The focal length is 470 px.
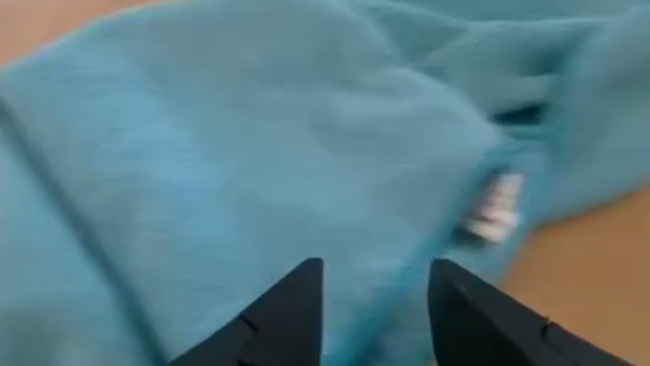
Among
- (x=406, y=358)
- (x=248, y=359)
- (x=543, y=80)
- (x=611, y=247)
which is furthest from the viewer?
(x=543, y=80)

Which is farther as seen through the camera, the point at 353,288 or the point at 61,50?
the point at 61,50

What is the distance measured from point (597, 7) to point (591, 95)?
0.195ft

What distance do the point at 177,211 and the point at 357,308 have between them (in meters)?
0.058

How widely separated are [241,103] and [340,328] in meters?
0.082

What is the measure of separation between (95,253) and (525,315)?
0.109 m

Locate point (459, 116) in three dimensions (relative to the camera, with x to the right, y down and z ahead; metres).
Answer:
(0.046, -0.022, 0.160)

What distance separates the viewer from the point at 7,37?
1.011ft

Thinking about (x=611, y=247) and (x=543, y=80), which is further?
(x=543, y=80)

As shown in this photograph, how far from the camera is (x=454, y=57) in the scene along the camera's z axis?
183 millimetres

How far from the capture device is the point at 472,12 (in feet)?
0.695

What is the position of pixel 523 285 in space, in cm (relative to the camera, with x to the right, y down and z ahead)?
(6.5, 3.4, 15.1)

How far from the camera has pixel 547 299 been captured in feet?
0.482

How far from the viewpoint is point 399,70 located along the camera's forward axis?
0.564ft

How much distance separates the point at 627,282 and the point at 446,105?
81 mm

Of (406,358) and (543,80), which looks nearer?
(406,358)

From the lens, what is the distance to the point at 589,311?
14.2 centimetres

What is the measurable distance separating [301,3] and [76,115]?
3.41 inches

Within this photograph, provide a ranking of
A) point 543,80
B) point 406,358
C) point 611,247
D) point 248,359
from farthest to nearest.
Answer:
point 543,80, point 611,247, point 406,358, point 248,359

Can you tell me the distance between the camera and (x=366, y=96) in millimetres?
165

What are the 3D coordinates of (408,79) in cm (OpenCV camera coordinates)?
(3.0, -3.7, 16.9)

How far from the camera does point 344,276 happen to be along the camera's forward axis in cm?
13.5

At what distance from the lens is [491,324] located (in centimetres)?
7.0
